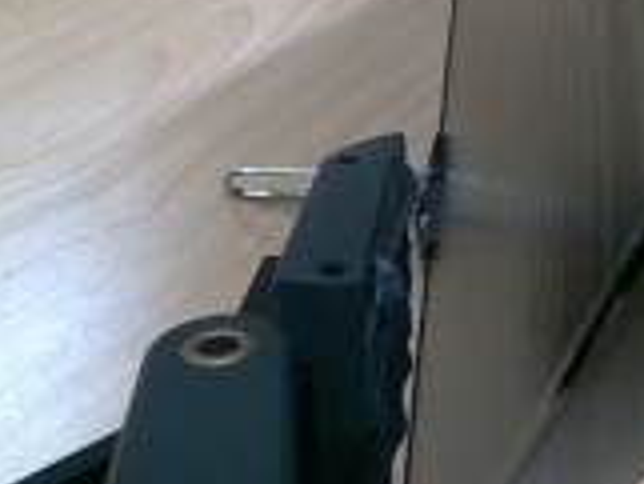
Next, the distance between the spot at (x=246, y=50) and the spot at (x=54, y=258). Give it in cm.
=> About 10.9 centimetres
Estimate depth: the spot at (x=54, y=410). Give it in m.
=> About 0.254 metres
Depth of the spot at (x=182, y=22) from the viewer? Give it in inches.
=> About 13.0 inches
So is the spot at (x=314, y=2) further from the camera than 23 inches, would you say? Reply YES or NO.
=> NO
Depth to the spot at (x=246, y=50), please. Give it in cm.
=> About 33.3 centimetres
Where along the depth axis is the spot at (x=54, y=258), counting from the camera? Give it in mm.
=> About 274 millimetres
